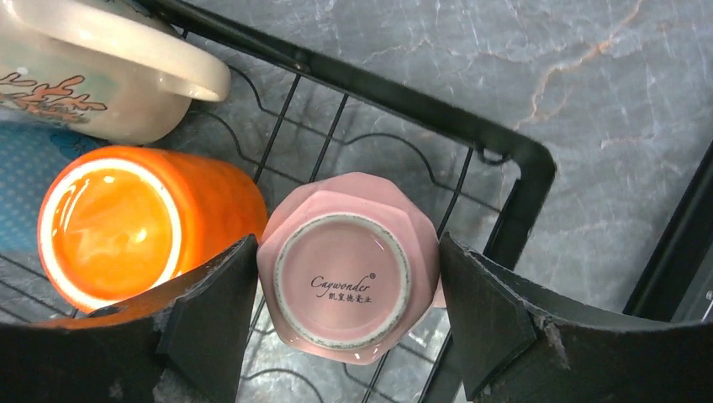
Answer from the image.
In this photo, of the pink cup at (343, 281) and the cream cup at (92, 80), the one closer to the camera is the pink cup.
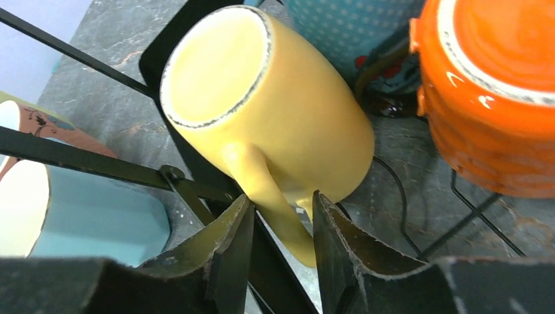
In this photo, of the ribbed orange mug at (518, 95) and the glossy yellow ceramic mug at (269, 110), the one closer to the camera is the ribbed orange mug.
